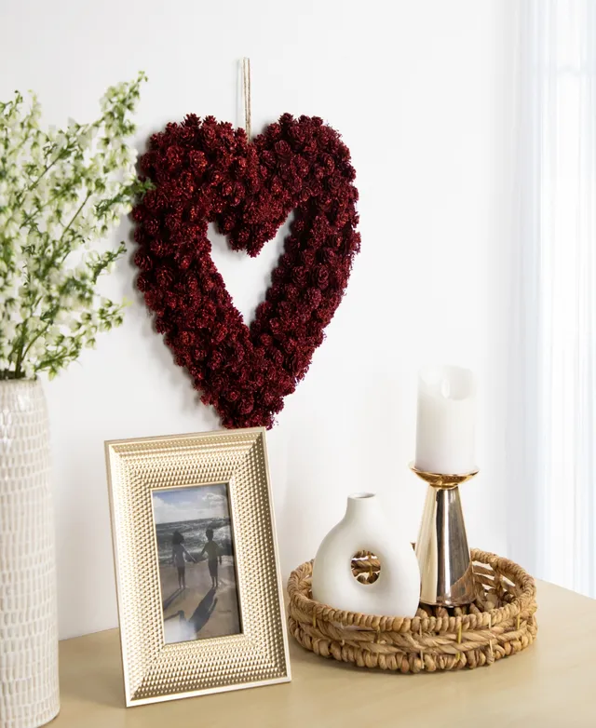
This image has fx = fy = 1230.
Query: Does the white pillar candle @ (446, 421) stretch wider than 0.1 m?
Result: no
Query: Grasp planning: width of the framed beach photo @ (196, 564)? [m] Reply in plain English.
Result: Looks like 0.18 m.
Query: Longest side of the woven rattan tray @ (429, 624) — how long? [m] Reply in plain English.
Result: Best guess, 0.28 m.
